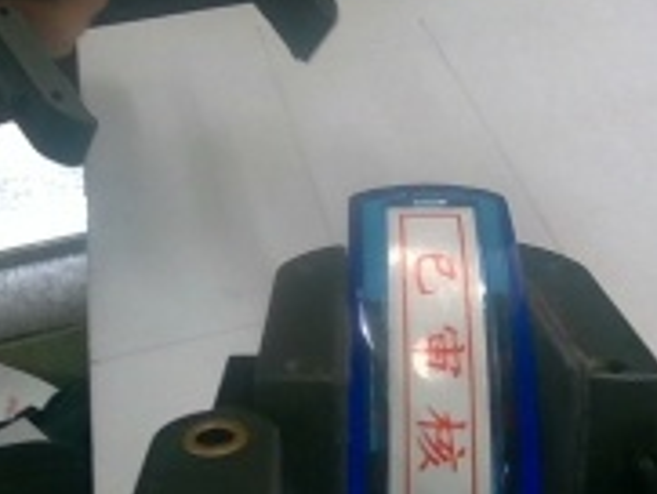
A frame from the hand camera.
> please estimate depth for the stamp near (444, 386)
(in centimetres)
7.9 cm
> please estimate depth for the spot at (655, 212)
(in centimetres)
34.3 cm
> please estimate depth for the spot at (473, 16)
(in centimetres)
46.2 cm
